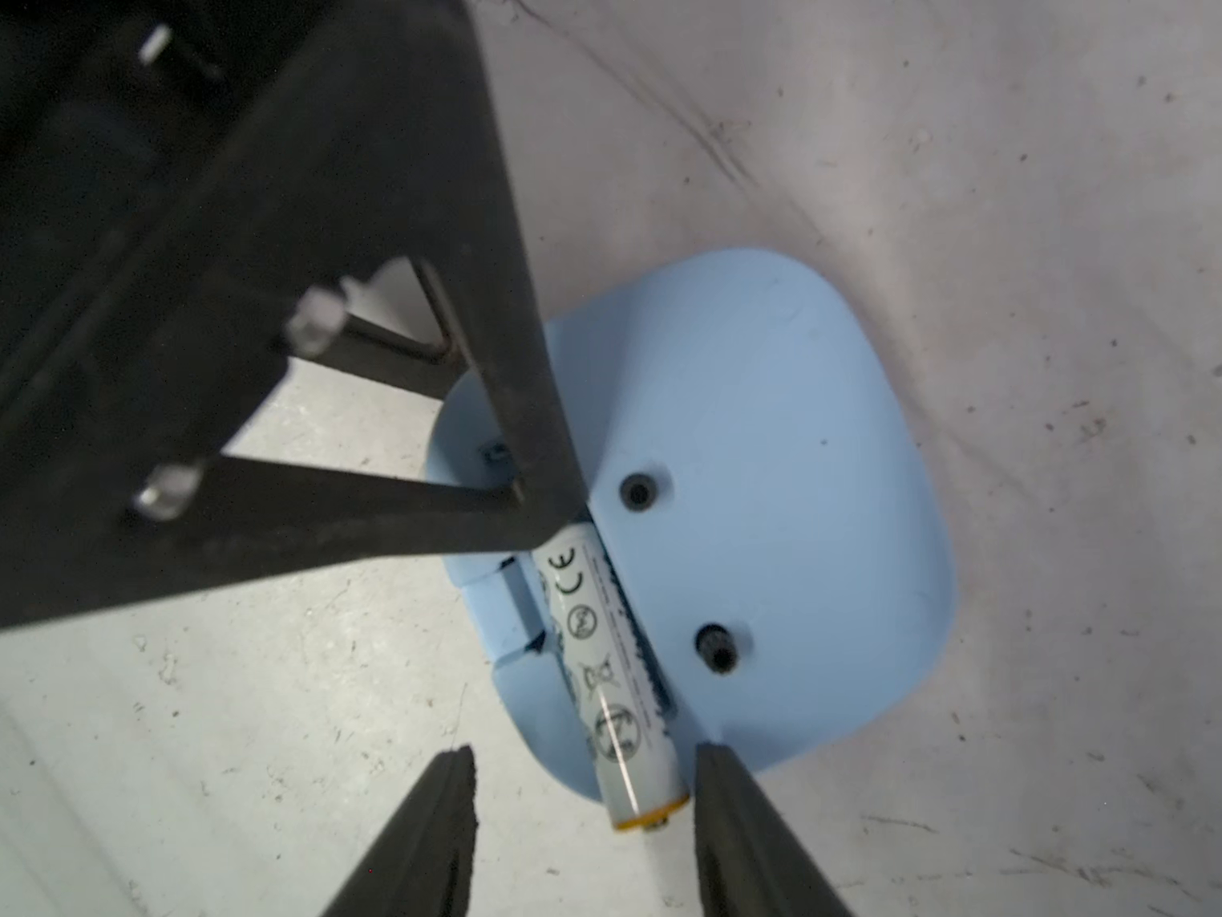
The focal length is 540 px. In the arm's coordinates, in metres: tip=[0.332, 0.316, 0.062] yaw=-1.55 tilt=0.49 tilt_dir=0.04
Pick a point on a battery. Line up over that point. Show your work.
Battery: pixel (632, 750)
Spot straight below the gripper: (580, 762)
Offset right in the picture ~ 0.008 m
Offset up in the picture ~ 0.007 m
Picture right, in the arm's axes = (cos(yaw), sin(yaw)) = (cos(-1.55), sin(-1.55)) = (0.021, -1.000)
Picture up, in the arm's axes = (-sin(yaw), cos(yaw)) = (1.000, 0.021)
Move = offset right * picture right + offset up * picture up = 0.008 * (0.021, -1.000) + 0.007 * (1.000, 0.021) = (0.007, -0.008) m
Target = tip + move = (0.332, 0.316) + (0.007, -0.008) = (0.339, 0.308) m
Length of the move = sqrt(0.007**2 + (-0.008)**2) = 0.011 m
Lined up before moving (within 0.02 m)? 0.011 < 0.02, so yes
